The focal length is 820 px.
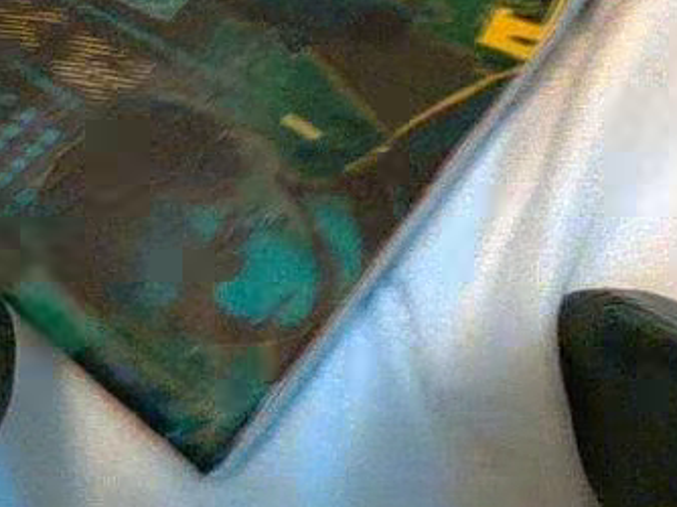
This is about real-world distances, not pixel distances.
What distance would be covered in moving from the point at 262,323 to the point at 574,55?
0.052 m

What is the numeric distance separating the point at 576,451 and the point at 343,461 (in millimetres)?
26

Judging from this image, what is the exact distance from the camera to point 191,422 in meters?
0.098

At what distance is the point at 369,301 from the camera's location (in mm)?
102

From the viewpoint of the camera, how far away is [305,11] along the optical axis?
0.111 m

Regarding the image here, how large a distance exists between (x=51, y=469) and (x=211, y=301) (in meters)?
0.030

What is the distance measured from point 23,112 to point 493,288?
6.8 centimetres

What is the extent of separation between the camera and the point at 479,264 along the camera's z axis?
0.104 m

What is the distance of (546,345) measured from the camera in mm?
102

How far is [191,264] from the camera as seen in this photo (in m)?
0.102

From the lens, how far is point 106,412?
0.334ft

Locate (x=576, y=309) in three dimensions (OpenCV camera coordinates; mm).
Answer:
(27, 6, 100)

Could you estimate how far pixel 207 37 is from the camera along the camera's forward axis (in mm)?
112

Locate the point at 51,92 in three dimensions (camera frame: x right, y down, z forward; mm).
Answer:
(-40, -23, 113)

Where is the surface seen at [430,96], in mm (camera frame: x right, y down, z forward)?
(11, -20, 107)

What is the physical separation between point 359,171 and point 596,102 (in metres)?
0.031

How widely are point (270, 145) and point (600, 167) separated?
4.1cm

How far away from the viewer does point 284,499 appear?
3.93 inches
